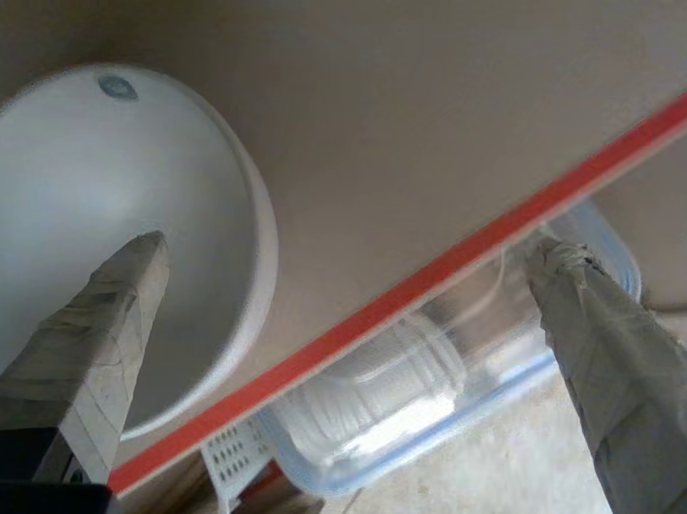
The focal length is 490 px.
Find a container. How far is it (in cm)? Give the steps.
Location: (460, 356)
Edges: (283, 469), (625, 248)
Span in the image = sqrt((625 - 283)**2 + (469 - 248)**2) = 407 px
Physical span ~ 30.2 cm
Distance = focal length * physical span / span in the image = 490 * 30.2 / 407 = 36.4 cm
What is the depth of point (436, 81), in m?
0.192
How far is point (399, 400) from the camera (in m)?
0.379
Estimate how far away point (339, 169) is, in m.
0.199
